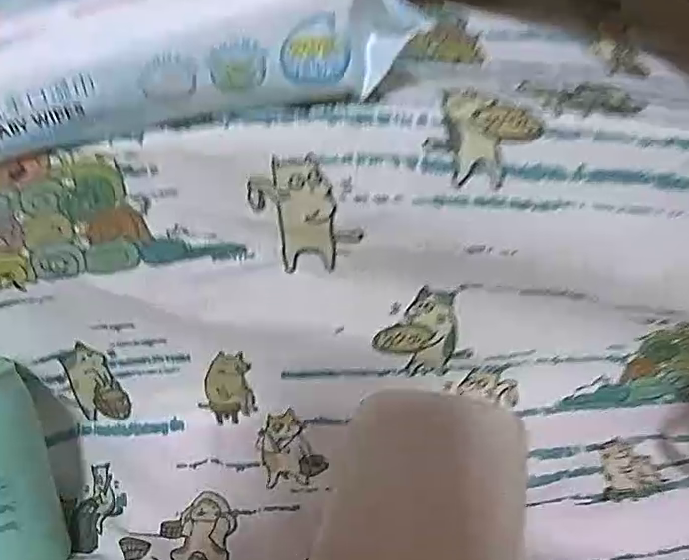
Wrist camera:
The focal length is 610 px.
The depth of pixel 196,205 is 22.9 cm.
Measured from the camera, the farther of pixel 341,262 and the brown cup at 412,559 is pixel 341,262.
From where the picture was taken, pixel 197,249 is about 23.9 cm away.
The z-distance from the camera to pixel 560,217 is 23.8 cm.
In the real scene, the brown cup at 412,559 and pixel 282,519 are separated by 10.4 cm, point to point.
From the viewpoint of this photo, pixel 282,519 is 24.4 cm away.
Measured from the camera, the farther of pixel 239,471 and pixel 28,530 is pixel 239,471.
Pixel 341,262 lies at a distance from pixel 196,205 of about 6.2 cm.
